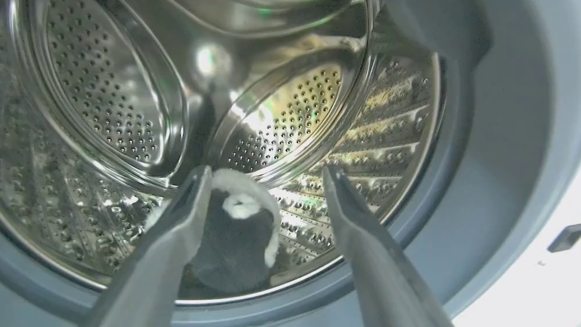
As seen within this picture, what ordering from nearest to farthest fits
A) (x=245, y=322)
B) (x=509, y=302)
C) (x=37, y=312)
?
(x=37, y=312) → (x=509, y=302) → (x=245, y=322)

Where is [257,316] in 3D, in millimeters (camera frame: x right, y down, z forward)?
(-31, 141, 263)

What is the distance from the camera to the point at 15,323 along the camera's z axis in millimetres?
141

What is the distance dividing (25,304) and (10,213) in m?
0.06

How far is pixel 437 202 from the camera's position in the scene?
224 millimetres

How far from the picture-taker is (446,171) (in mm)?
214

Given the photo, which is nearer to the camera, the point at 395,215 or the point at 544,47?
the point at 544,47

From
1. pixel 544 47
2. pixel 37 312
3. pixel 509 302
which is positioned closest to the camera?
pixel 544 47

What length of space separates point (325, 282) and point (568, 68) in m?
0.24

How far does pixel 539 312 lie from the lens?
226 millimetres

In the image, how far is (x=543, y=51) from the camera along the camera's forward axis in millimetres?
116

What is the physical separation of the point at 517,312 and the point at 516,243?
8.9 cm

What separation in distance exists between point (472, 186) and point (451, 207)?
0.02 m

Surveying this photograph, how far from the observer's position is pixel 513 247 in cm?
17.3

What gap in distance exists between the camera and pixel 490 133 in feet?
0.55

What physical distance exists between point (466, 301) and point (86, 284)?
0.874 feet

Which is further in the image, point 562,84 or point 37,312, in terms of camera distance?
point 37,312

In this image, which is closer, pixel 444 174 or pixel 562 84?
pixel 562 84

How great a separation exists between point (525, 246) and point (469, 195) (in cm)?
4.1

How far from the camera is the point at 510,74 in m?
0.14

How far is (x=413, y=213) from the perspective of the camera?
238 mm

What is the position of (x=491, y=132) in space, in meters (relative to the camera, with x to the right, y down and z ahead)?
(0.115, -0.018, 0.168)

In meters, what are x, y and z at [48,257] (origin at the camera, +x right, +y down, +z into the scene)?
(-0.168, 0.066, 0.184)
